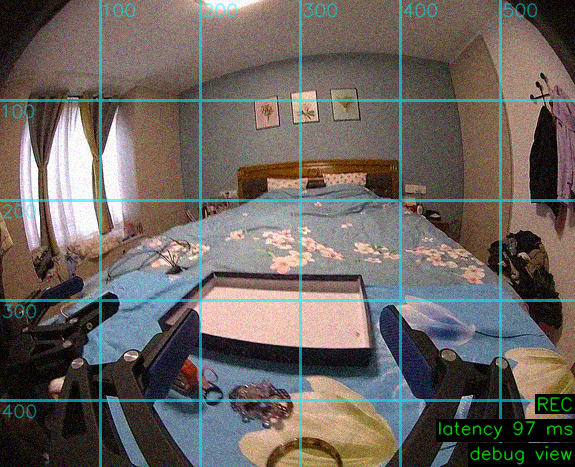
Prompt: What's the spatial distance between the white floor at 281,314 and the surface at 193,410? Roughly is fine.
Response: About 21 centimetres apart.

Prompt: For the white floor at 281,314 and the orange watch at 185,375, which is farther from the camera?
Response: The white floor is farther.

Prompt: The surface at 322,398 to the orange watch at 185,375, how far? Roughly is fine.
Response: Somewhere around 15 centimetres.

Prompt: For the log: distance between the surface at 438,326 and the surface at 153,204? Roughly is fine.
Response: 289 centimetres

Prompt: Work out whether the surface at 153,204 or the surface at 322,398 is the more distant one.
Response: The surface at 153,204, it's more distant.

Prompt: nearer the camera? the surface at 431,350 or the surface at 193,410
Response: The surface at 431,350 is nearer the lens.

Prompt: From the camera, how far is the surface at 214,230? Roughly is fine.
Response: The camera is 126 centimetres from the surface at 214,230.

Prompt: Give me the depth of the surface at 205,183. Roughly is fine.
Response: I'd estimate 272 centimetres.

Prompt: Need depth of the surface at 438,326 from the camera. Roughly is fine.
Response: Looks like 26 centimetres.

